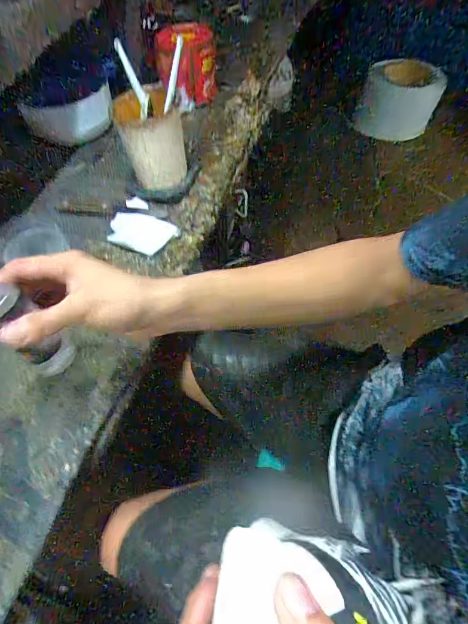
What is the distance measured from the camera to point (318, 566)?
0.19 metres

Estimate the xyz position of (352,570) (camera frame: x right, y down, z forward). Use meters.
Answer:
(0.066, 0.148, 0.194)

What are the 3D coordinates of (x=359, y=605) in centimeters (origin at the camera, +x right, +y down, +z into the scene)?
(6.3, 15.1, 17.3)

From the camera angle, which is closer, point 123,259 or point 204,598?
point 204,598

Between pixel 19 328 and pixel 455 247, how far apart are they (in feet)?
1.14

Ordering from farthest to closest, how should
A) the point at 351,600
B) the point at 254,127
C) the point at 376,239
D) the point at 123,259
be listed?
the point at 254,127
the point at 123,259
the point at 376,239
the point at 351,600

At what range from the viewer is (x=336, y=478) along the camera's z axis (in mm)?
410

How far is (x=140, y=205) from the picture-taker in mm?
530

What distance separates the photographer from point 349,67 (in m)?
0.47

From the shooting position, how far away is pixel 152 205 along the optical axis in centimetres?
52.6

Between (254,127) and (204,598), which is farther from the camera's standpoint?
(254,127)

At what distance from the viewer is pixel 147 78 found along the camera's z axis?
25.57 inches

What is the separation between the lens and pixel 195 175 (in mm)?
570

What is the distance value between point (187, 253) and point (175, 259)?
2.1 cm

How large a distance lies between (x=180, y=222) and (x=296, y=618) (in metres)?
0.46

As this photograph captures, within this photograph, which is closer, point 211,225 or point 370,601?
point 370,601

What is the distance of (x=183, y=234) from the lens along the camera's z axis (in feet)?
1.64

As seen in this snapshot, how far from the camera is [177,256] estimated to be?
0.48 metres

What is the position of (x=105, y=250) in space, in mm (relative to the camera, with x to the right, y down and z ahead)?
(-186, -86, 492)

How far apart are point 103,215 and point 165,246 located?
0.11 meters

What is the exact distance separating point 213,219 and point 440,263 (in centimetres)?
31.0

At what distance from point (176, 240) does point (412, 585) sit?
438 mm

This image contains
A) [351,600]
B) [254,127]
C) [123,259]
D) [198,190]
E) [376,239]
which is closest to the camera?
[351,600]
